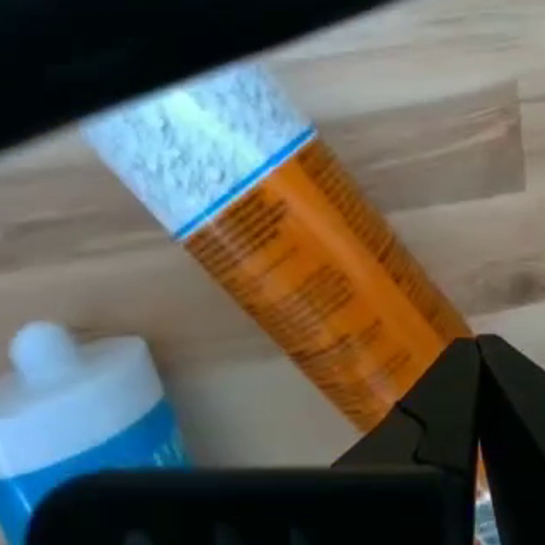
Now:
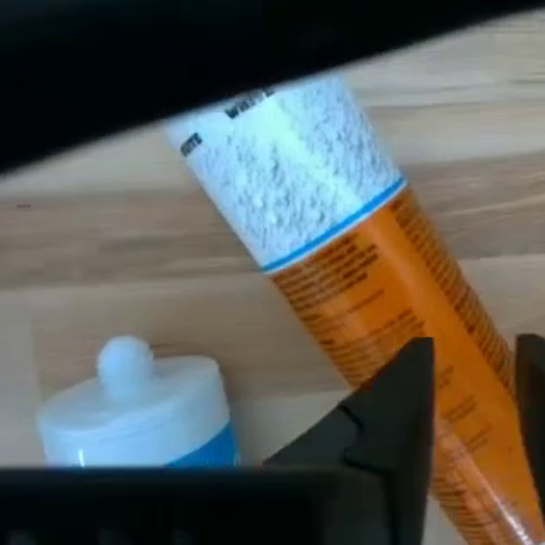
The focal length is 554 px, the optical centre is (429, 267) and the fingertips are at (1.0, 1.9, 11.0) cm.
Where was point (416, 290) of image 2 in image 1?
[334, 243]
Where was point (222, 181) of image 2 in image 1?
[112, 146]
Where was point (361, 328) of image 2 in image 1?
[281, 288]
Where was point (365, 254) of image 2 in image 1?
[274, 210]
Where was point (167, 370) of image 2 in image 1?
[94, 354]
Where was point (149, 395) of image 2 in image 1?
[71, 381]
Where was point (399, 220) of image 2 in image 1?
[309, 172]
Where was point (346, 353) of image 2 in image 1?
[271, 315]
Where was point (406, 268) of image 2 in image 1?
[320, 221]
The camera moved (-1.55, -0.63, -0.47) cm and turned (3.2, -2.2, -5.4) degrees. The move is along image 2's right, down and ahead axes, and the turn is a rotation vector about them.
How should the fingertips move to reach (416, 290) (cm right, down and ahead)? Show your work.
Match in image 1: (334, 243)
Lens distortion: small
With the camera's turn undone = (334, 243) rotated by (-3.2, 2.2, 5.4) degrees = (357, 266)
Shift in x = 357 − 416 = -59 px
Pixels from centre = 357 − 429 = -72 px
Depth = (focal length × move right − pixels from centre × move ahead) / shift = (554 × (-1.55) − (-72) × (-0.47)) / (-59) = (-858.7 − 33.84) / (-59) = -892.54 / (-59) = 15.1 cm
Right of the camera = (x − centre x) × depth / focal length = (416 − 429) × 15.1 / 554 = -0.4 cm
Down from the camera = (y − centre y) × depth / focal length = (290 − 267) × 15.1 / 554 = 0.6 cm
Offset = (right, down, depth) − fingertips = (-0.4, 0.6, 15.1) − (1.0, 1.9, 11.0) = (-1.4, -1.3, 4.1) cm
Between the fingers? no
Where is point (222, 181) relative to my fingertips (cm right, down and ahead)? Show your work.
Match in image 1: (112, 146)
Lens distortion: small
With the camera's turn undone = (112, 146) rotated by (-3.2, 2.2, 5.4) degrees = (154, 153)
Shift in x = 154 − 222 = -68 px
Pixels from centre = 154 − 429 = -275 px
Depth = (focal length × move right − pixels from centre × move ahead) / shift = (554 × (-1.55) − (-275) × (-0.47)) / (-68) = (-858.7 − 129.25) / (-68) = -987.95 / (-68) = 14.5 cm
Right of the camera = (x − centre x) × depth / focal length = (222 − 429) × 14.5 / 554 = -5.4 cm
Down from the camera = (y − centre y) × depth / focal length = (181 − 267) × 14.5 / 554 = -2.3 cm
Offset = (right, down, depth) − fingertips = (-5.4, -2.3, 14.5) − (1.0, 1.9, 11.0) = (-6.4, -4.2, 3.5) cm
Between the fingers? no
